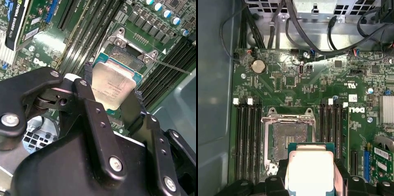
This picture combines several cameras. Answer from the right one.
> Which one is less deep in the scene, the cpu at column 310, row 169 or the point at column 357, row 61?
the cpu at column 310, row 169
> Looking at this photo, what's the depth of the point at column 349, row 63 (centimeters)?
25.0 cm
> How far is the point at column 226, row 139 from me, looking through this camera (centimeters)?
23.7 cm
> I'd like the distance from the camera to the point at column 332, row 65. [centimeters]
25.0 cm
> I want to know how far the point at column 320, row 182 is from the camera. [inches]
5.6 in
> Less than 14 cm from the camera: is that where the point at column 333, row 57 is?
no
